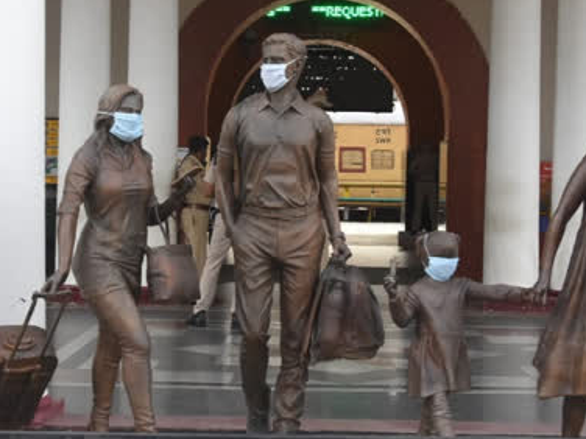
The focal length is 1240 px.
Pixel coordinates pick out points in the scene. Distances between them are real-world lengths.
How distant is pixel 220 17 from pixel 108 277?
10.2 meters

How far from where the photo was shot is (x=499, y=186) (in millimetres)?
13622

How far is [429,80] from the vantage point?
20.8 metres

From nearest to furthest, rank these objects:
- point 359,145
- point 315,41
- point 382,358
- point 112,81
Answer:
point 382,358, point 112,81, point 315,41, point 359,145

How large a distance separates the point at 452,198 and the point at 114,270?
32.2 feet

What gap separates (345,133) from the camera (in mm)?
31397

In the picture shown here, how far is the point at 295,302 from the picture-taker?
6.44 meters

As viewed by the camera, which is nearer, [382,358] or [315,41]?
[382,358]

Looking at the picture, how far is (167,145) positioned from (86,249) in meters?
7.00

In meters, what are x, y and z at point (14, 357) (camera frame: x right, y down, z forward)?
(-1.38, 0.68, 6.16)

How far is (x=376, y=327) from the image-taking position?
20.6 feet

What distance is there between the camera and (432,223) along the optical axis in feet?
67.1

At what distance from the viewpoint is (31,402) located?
642 cm

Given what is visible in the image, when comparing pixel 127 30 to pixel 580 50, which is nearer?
pixel 580 50

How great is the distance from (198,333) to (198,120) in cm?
492

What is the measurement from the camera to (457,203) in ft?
51.2

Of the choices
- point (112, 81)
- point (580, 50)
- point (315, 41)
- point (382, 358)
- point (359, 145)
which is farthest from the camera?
point (359, 145)

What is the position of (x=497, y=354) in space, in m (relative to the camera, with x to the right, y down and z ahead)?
(1.76, 1.16, 10.69)

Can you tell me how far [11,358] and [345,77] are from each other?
69.8 ft

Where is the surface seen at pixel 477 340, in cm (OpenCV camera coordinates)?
(170, 111, 1147)

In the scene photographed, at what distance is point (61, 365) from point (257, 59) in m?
11.7

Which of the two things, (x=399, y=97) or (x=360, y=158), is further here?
(x=360, y=158)

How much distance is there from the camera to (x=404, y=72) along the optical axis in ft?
67.8
